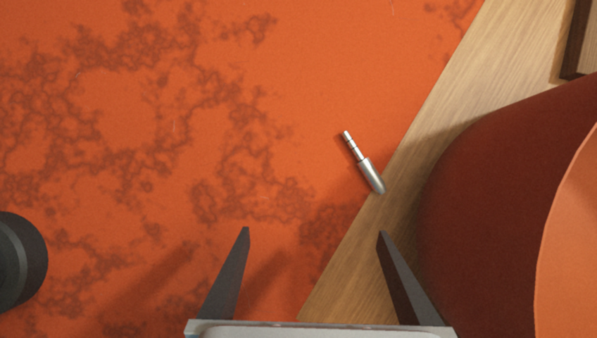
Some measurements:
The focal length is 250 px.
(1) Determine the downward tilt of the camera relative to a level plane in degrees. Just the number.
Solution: 89
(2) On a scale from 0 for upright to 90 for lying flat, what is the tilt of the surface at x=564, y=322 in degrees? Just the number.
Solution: 90
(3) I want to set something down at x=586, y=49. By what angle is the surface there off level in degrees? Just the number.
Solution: 0
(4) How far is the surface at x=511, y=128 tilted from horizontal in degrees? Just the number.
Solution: 87
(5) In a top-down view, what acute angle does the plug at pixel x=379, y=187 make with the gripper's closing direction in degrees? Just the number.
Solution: 56
